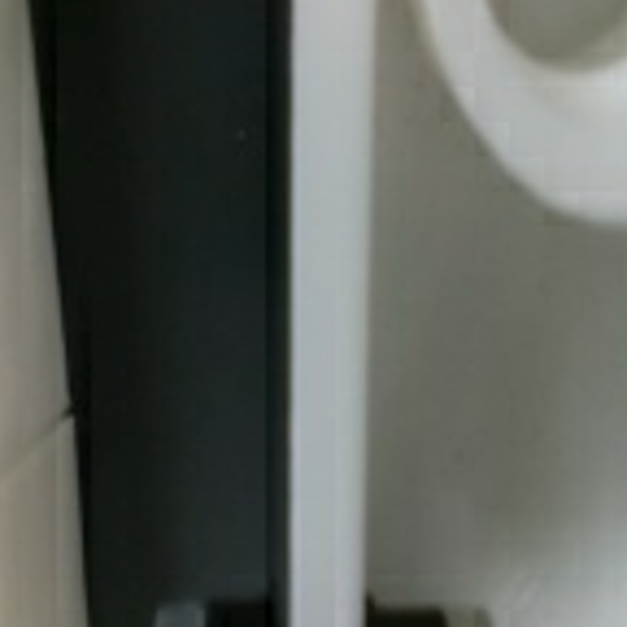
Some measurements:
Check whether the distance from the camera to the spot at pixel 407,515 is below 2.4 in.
no

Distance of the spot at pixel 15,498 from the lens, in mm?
Around 111 mm.

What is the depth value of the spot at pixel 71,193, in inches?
Somewhere near 4.7 in.

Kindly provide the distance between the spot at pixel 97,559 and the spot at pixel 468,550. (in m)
Looks like 0.075 m.

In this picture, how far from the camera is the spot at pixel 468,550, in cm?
8.5 cm or so.

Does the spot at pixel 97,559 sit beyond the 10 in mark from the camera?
no

